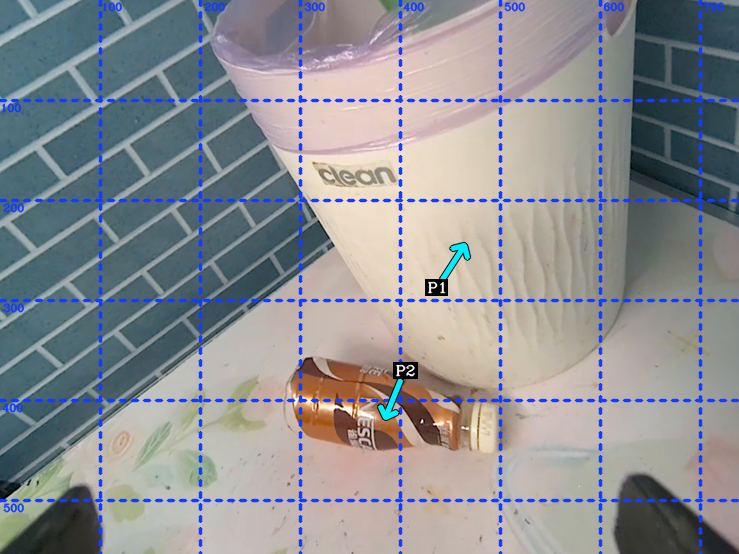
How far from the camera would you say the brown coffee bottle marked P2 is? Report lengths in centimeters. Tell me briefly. 39.4 cm, roughly.
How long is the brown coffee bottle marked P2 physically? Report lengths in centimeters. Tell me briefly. Looks like 16.4 cm.
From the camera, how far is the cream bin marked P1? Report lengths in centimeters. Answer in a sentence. It's about 31.5 cm away.
